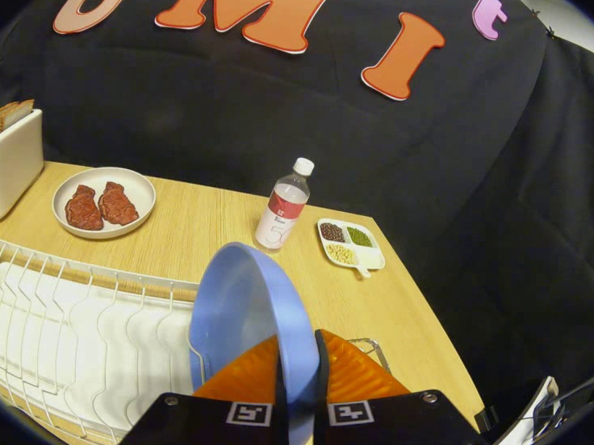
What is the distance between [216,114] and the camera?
51.8 cm

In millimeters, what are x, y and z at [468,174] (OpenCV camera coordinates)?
(572, -186, 737)

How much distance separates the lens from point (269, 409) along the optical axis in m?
0.061

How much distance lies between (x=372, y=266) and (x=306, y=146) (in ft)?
1.169

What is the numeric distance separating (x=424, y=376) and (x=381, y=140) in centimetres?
62.3

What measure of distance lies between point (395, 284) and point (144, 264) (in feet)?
1.499

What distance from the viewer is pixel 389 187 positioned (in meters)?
0.750

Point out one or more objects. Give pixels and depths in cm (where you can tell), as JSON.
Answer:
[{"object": "wooden table", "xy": [195, 223], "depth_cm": 43.9}, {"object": "light blue plate", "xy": [248, 312]}, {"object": "white wire dish rack", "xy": [56, 328]}, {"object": "white toaster", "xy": [1, 162]}, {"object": "water bottle", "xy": [284, 207]}]

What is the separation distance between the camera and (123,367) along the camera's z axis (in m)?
0.194

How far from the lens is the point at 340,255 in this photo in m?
0.491

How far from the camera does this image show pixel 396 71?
20.24 inches

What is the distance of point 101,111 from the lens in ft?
1.402

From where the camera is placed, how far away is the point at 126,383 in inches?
7.07

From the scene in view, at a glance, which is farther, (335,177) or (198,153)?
(335,177)

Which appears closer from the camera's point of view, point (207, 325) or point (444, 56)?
point (207, 325)

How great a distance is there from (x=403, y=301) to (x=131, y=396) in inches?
18.76

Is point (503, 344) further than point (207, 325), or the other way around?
point (503, 344)

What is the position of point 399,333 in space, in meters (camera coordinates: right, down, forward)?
(0.173, 0.215, 0.388)
